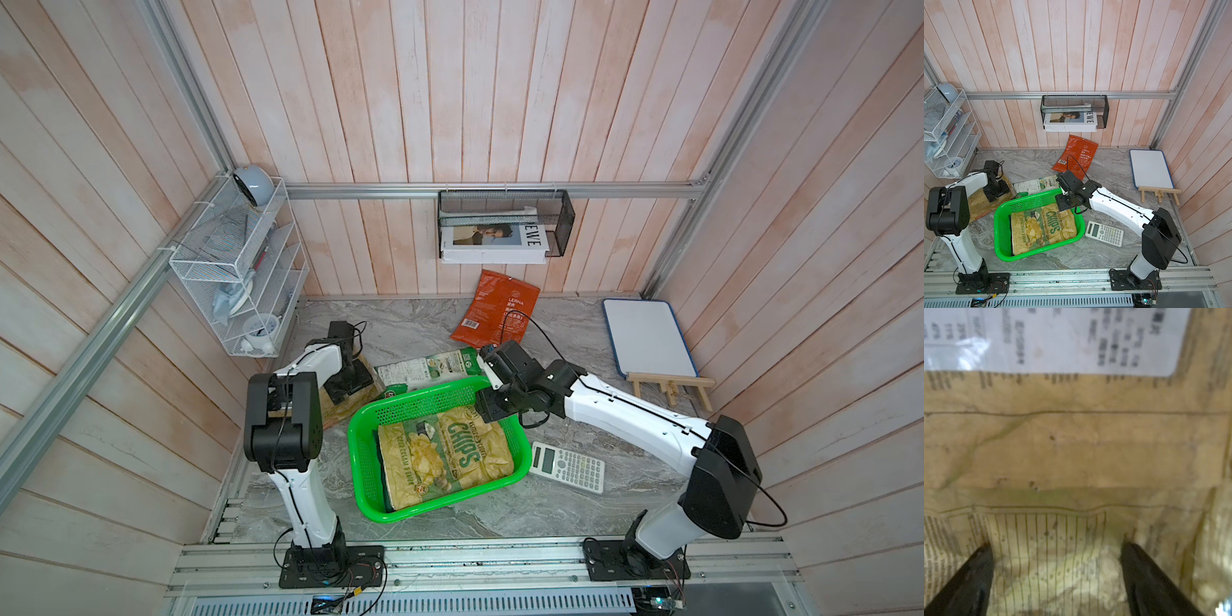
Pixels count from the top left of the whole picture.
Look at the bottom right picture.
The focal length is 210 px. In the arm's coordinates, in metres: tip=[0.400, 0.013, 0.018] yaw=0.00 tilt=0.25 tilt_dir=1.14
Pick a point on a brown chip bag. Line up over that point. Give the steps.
Brown chip bag: pixel (1023, 444)
Going straight down, the gripper lands at: (1058, 552)
Offset right in the image: about -0.013 m
Offset up in the image: about 0.049 m
Image right, in the arm's axes = (cos(yaw), sin(yaw)) = (cos(0.00), sin(0.00)) = (1.000, 0.000)
Image up, in the arm's axes = (-sin(yaw), cos(yaw)) = (0.000, 1.000)
Move = offset right * image right + offset up * image up = -0.013 * (1.000, 0.000) + 0.049 * (0.000, 1.000) = (-0.013, 0.049) m
Goal = tip + move = (0.400, 0.013) + (-0.013, 0.049) = (0.387, 0.062) m
Distance to move = sqrt((-0.013)^2 + 0.049^2) = 0.051 m
Lined up before moving (within 0.02 m)? 0.051 >= 0.02, so no
